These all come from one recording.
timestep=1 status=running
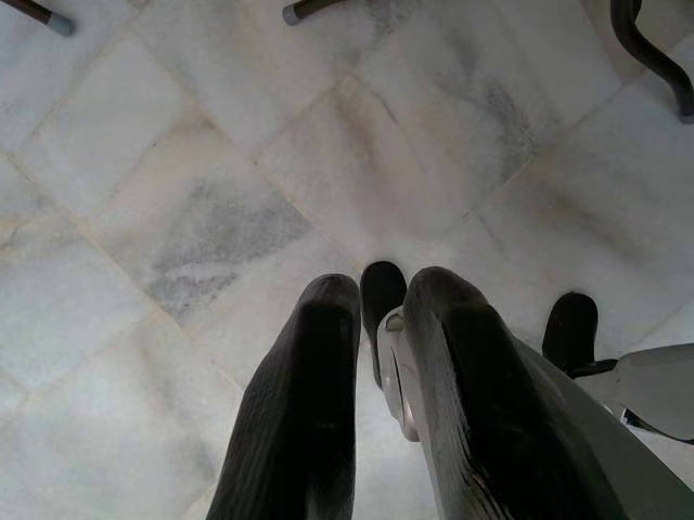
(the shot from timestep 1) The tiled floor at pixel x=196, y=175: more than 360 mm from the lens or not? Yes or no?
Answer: Yes.
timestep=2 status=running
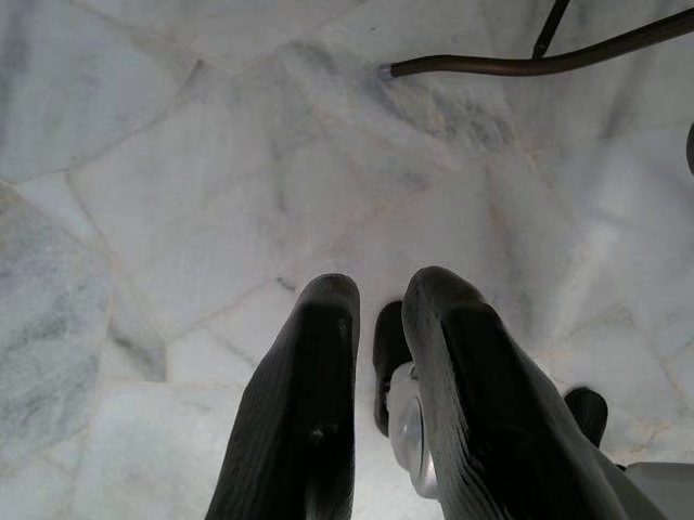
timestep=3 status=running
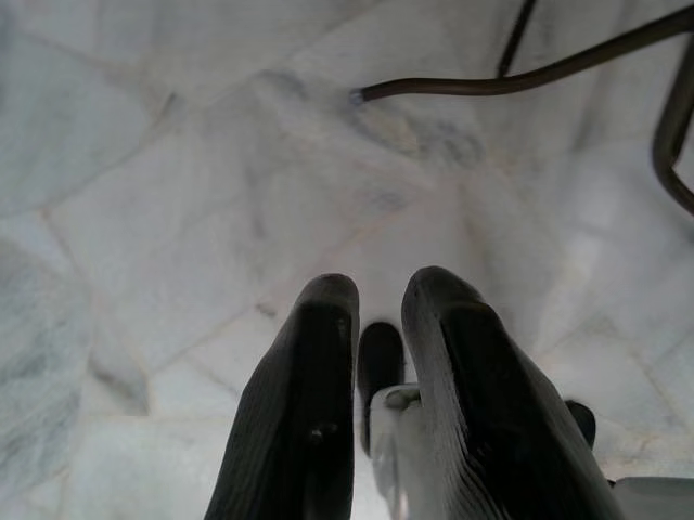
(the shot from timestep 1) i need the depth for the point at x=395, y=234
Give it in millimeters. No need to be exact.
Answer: 671 mm.
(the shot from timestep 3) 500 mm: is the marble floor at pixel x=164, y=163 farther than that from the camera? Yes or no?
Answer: Yes.
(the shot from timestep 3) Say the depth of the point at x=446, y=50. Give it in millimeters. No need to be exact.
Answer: 789 mm.
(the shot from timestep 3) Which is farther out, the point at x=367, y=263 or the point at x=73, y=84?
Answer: The point at x=73, y=84.
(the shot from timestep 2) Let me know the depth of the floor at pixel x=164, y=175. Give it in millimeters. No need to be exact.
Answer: 712 mm.
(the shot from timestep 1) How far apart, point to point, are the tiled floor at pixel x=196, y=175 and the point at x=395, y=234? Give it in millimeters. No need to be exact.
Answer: 314 mm.
